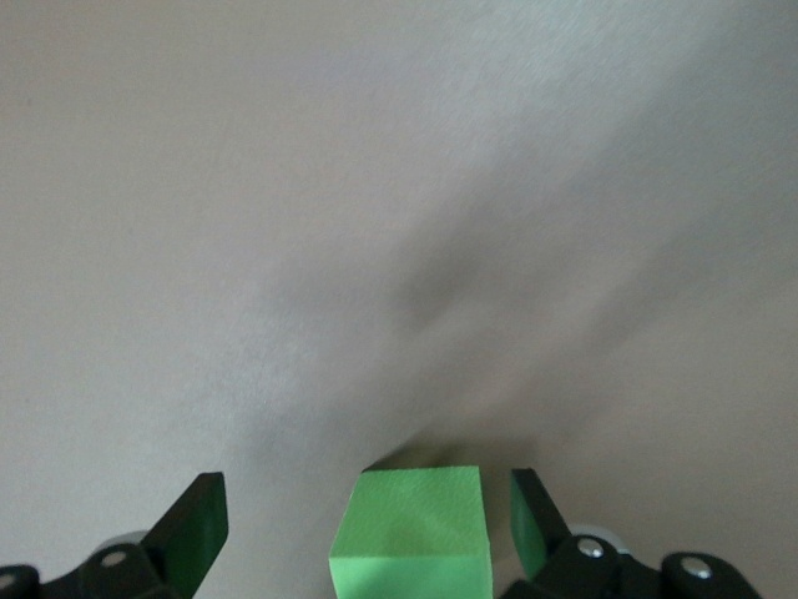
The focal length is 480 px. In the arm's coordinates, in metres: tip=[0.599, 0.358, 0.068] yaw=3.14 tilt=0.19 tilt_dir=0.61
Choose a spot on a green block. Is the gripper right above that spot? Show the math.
Green block: pixel (412, 542)
Spot straight below the gripper: (400, 394)
Error right in the image ≈ 0.012 m
Error up in the image ≈ -0.039 m
Image right, in the arm's axes = (cos(yaw), sin(yaw)) = (cos(3.14), sin(3.14)) = (-1.000, 0.002)
Image up, in the arm's axes = (-sin(yaw), cos(yaw)) = (-0.002, -1.000)
Move = error right × image right + error up × image up = 0.012 × (-1.000, 0.002) + (-0.039) × (-0.002, -1.000) = (-0.012, 0.039) m
Target = tip + move = (0.599, 0.358) + (-0.012, 0.039) = (0.587, 0.397) m
Length of the move = √((-0.012)² + 0.039²) = 0.041 m
Lined up (within 0.02 m)? 0.041 ≥ 0.02, so no
